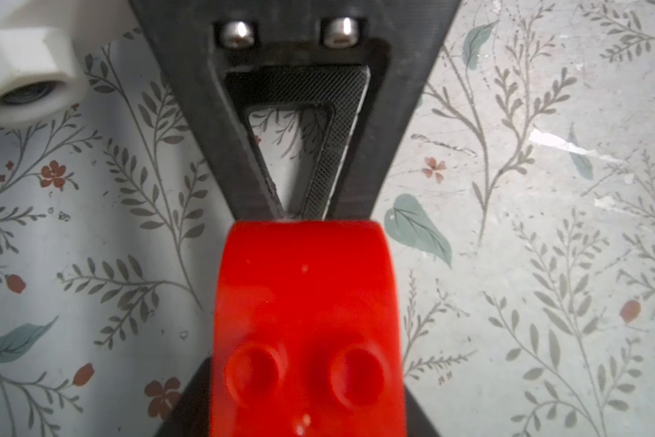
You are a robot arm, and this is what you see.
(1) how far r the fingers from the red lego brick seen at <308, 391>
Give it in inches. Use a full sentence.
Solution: The gap between the jaw tips and the red lego brick seen at <308, 391> is about 1.5in.
